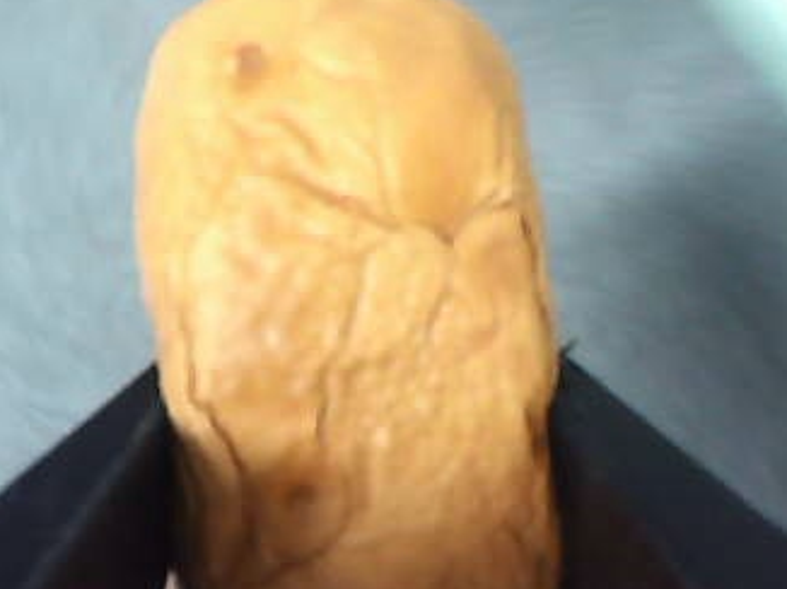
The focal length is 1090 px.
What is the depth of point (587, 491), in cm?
9.8
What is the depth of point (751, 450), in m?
0.24
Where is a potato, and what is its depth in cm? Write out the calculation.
Position in the image: (341, 216)
Endpoints: (160, 363), (552, 325)
Span in the image = √((552 − 160)² + (363 − 325)²) = 394 px
Real span ≈ 4.0 cm
Distance from the camera = focal length × real span ÷ span in the image = 1090 × 4.0 ÷ 394 = 11.1 cm
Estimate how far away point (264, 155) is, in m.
0.11
